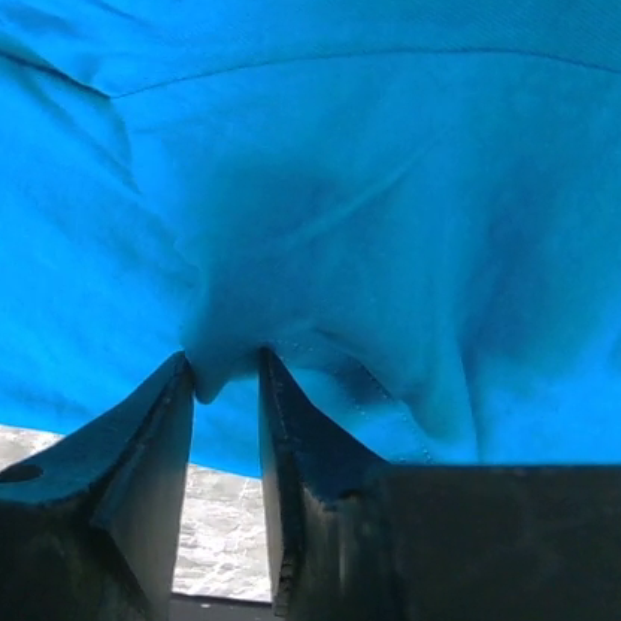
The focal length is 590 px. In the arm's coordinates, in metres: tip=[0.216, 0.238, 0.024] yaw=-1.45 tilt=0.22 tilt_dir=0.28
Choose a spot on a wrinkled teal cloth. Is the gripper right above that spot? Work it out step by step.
Wrinkled teal cloth: at (409, 163)
Spot straight below the gripper: (225, 353)
Offset right in the picture ≈ 0.040 m
Offset up in the picture ≈ 0.052 m
Picture right, in the arm's axes = (cos(yaw), sin(yaw)) = (cos(-1.45), sin(-1.45)) = (0.121, -0.993)
Picture up, in the arm's axes = (-sin(yaw), cos(yaw)) = (0.993, 0.121)
Move = offset right × picture right + offset up × picture up = 0.040 × (0.121, -0.993) + 0.052 × (0.993, 0.121) = (0.056, -0.033) m
Goal = tip + move = (0.216, 0.238) + (0.056, -0.033) = (0.272, 0.205) m
Distance to move = √(0.056² + (-0.033)²) = 0.065 m
Lined up (within 0.02 m)? 0.065 ≥ 0.02, so no
